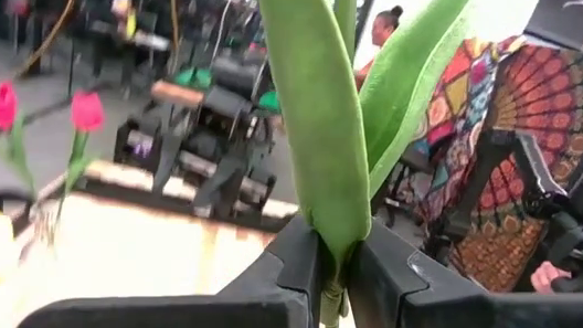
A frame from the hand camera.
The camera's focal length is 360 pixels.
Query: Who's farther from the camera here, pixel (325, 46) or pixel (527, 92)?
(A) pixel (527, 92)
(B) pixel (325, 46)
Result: (A)
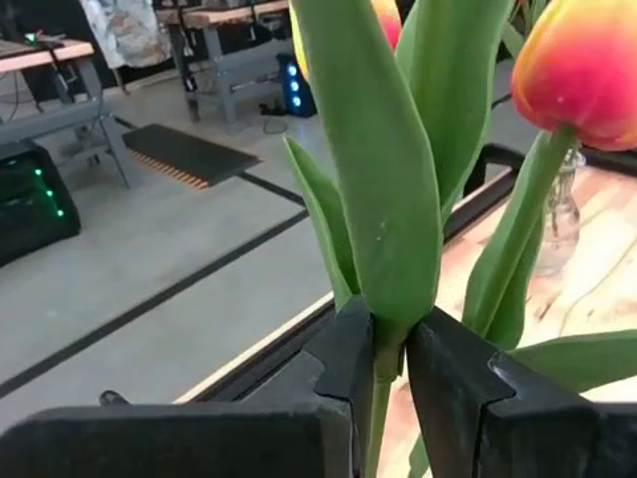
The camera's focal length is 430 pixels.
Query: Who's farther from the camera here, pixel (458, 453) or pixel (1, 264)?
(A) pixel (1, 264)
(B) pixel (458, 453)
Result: (A)
